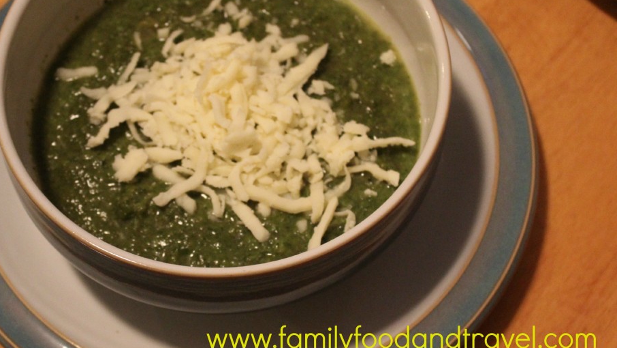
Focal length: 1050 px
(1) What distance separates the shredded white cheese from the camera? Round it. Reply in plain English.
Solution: The distance from the camera to the shredded white cheese is 36 cm.
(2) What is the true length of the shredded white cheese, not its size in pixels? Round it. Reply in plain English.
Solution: The longest visible dimension of the shredded white cheese is 12 cm.
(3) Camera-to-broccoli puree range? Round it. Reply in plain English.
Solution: The scene depth at the broccoli puree is 36 cm.
